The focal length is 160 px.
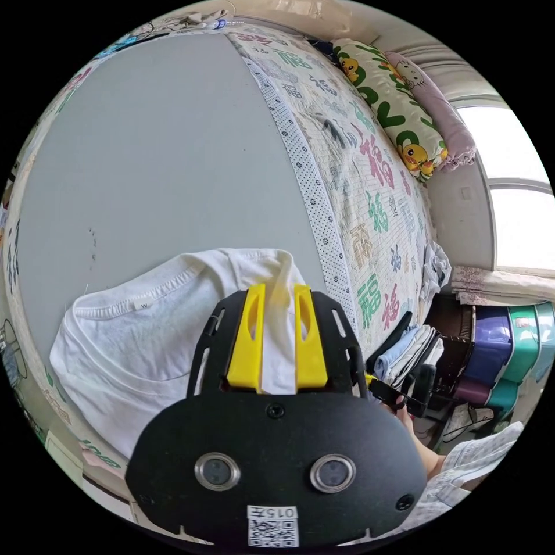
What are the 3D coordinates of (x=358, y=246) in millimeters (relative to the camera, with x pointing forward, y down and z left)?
(400, -83, -214)

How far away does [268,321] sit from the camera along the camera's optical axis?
25.0cm

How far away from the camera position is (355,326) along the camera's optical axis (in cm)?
39.5

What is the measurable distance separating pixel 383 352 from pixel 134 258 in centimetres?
71.4

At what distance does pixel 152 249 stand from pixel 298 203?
256 millimetres

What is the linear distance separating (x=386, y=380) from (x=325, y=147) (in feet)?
2.47

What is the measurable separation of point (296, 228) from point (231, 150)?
0.603ft

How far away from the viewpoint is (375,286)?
0.45 metres

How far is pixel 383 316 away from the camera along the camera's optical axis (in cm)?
49.5

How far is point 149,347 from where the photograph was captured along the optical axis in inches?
6.74

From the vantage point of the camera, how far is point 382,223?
47.4 centimetres

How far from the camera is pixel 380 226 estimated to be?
1.533 ft

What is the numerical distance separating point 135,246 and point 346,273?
0.40m

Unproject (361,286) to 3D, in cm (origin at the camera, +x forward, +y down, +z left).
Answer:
(41.2, 2.2, -22.8)

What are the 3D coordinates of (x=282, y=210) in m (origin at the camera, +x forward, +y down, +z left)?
(0.276, -0.118, -0.009)

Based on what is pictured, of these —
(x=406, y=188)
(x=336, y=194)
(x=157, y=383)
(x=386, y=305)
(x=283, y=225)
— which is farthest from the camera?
(x=406, y=188)

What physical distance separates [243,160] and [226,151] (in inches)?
1.29

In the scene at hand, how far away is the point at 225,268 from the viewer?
0.693 feet

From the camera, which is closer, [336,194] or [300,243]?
[300,243]

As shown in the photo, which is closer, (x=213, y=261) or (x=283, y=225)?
(x=213, y=261)

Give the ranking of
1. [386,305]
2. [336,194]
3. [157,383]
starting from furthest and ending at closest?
[386,305] → [336,194] → [157,383]

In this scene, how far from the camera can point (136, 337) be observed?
162mm

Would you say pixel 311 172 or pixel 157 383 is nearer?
pixel 157 383
